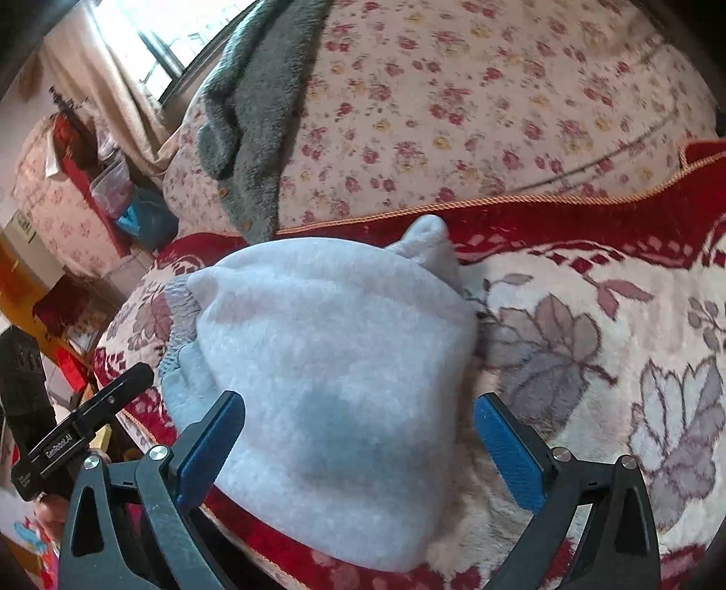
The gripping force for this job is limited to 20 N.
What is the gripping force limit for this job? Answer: 20 N
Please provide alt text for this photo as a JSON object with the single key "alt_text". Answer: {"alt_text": "A two-jawed gripper reaches towards a bundled pale grey fabric item on a patterned blanket."}
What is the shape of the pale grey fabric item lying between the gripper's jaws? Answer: It is an irregular, rounded bundle that narrows towards the bottom.
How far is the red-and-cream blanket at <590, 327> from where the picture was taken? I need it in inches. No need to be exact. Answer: 7 in
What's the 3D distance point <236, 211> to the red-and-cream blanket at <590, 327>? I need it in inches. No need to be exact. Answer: 27 in
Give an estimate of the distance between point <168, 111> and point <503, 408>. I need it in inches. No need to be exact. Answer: 53 in
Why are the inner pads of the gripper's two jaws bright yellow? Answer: The inner pads of the gripper's jaws are blue, not yellow.
